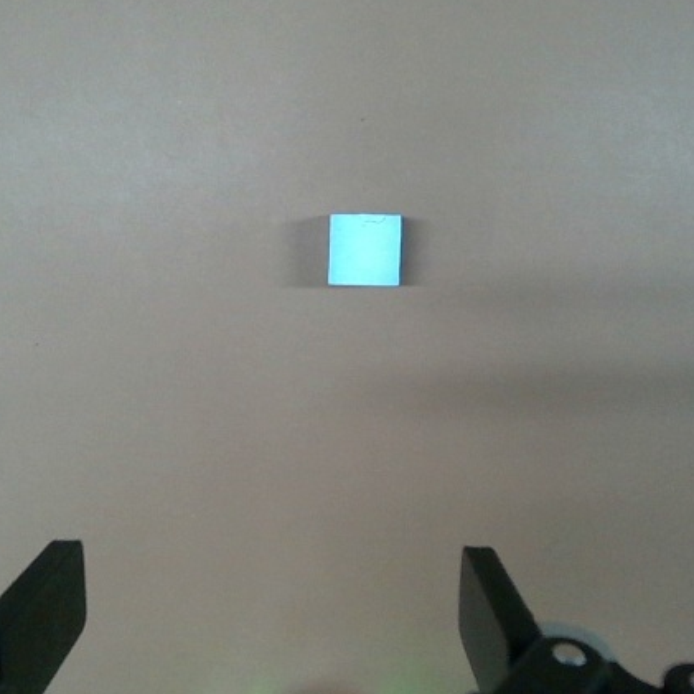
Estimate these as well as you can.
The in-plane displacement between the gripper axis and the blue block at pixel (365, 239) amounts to 2.1 inches right and 4.5 inches up.
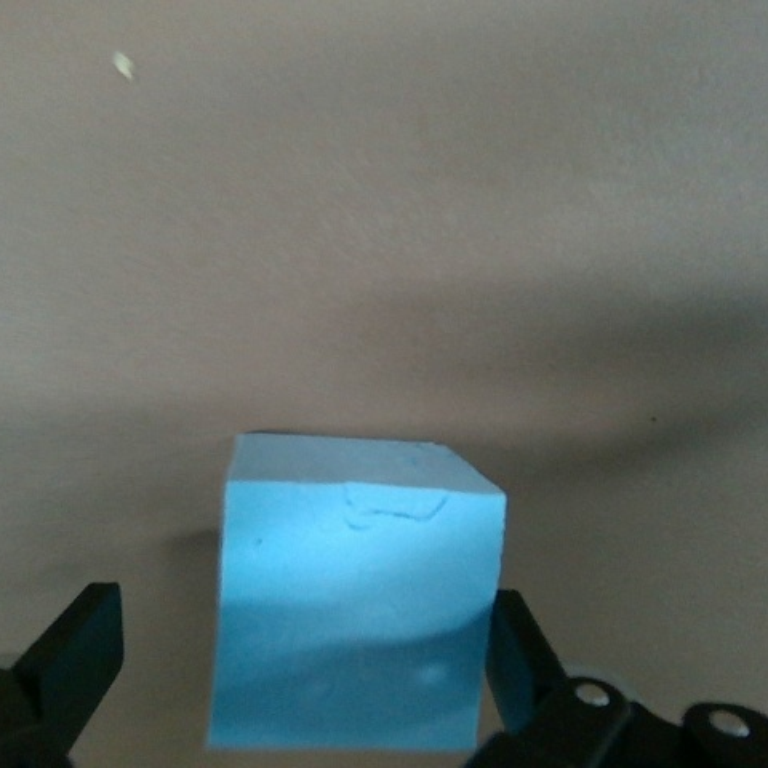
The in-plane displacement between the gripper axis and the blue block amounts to 0.6 inches right and 1.2 inches up.
